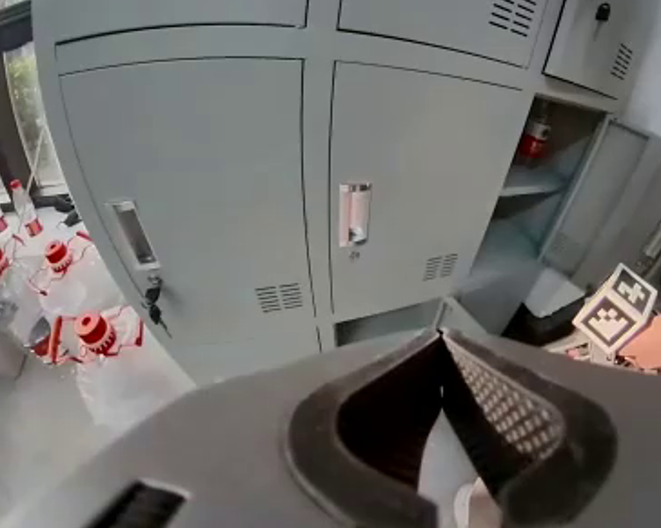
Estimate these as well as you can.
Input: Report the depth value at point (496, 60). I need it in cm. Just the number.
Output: 23.5
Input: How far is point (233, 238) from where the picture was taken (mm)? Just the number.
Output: 376
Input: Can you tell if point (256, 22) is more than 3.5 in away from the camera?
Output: yep
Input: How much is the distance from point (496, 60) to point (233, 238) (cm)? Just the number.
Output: 41.3
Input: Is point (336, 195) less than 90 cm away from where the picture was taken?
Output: yep
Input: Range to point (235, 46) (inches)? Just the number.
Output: 8.5
